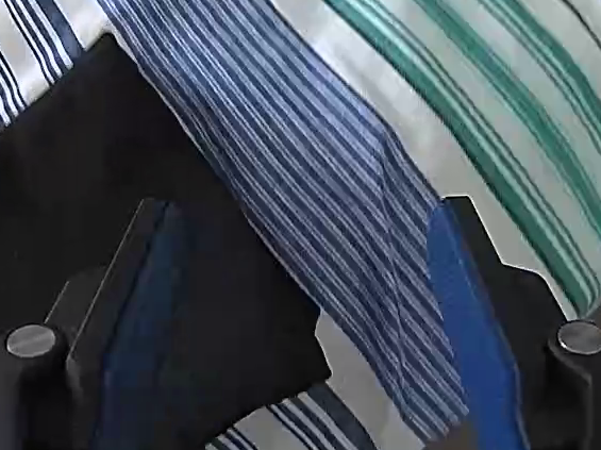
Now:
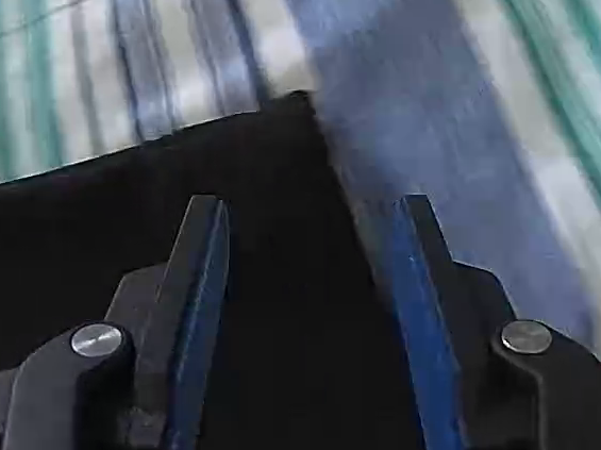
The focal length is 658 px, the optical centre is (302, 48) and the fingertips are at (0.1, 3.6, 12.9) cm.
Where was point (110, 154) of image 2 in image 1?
out of view
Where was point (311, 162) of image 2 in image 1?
[129, 84]
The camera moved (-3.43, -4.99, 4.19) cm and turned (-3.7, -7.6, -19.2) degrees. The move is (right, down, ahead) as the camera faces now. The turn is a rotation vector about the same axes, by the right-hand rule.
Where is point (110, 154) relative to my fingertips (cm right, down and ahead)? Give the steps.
Same point in image 1: out of view, so can't triangulate
Estimated depth ≈ 20.5 cm
Right of the camera ≈ -6.2 cm
Down from the camera ≈ 3.4 cm
From the fingertips = (right, down, depth) − fingertips = (-6.2, 3.4, 20.5) − (0.1, 3.6, 12.9) = (-6.3, -0.2, 7.6) cm
Between the fingers? no
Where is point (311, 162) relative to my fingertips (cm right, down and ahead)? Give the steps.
Same point in image 1: (129, 84)
Lens distortion: small
Without the rotation = (129, 84) rotated by (3.7, 7.6, 19.2) degrees = (223, -1)
Shift in y = -1 − 162 = -163 px
Pixels from centre = -1 − 48 = -49 px
Depth = (focal length × move down − pixels from centre × move ahead) ÷ shift = (658 × (-4.99) − (-49) × 4.19) ÷ (-163) = (-3283.42 − (-205.31)) ÷ (-163) = -3078.11 ÷ (-163) = 18.9 cm
Right of the camera = (x − centre x) × depth ÷ focal length = (311 − 302) × 18.9 ÷ 658 = 0.3 cm
Down from the camera = (y − centre y) × depth ÷ focal length = (162 − 48) × 18.9 ÷ 658 = 3.3 cm
From the fingertips = (right, down, depth) − fingertips = (0.3, 3.3, 18.9) − (0.1, 3.6, 12.9) = (0.2, -0.3, 6.0) cm
Between the fingers? no
